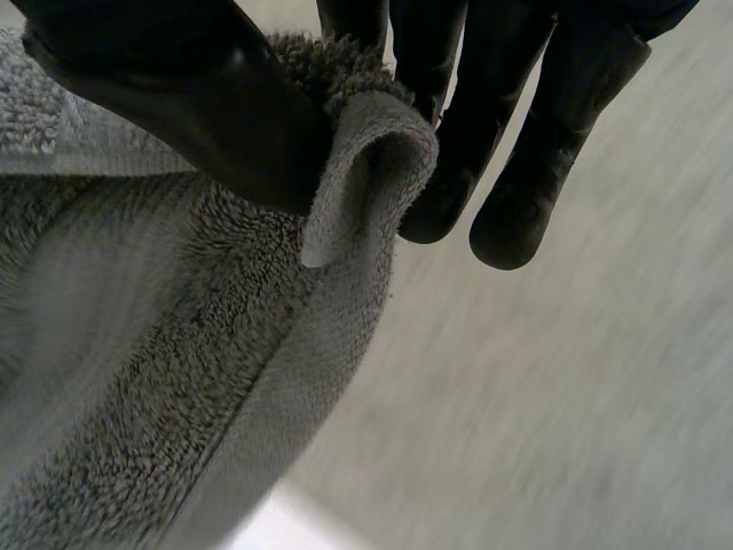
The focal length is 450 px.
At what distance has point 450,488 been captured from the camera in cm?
62.9

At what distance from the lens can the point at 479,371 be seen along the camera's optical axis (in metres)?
0.637

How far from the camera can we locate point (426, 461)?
633 millimetres

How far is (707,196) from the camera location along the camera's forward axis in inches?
25.07

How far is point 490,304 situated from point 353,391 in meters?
0.232

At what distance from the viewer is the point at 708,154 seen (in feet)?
2.104

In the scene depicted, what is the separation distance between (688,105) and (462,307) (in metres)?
0.441

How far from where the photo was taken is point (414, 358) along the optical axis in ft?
2.114

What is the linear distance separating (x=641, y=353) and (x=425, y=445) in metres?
0.328

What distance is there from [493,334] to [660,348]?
23.1cm

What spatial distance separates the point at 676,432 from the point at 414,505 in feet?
1.229

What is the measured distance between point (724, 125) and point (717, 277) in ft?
0.725

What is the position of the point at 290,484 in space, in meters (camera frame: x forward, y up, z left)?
(0.647, -0.306, 0.104)

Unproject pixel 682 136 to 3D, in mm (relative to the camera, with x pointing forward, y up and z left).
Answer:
(645, 194, -461)

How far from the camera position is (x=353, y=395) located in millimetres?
646

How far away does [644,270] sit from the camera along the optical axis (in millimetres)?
634

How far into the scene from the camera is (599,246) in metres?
0.639

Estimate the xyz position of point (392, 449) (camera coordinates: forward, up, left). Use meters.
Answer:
(0.638, -0.253, -0.042)
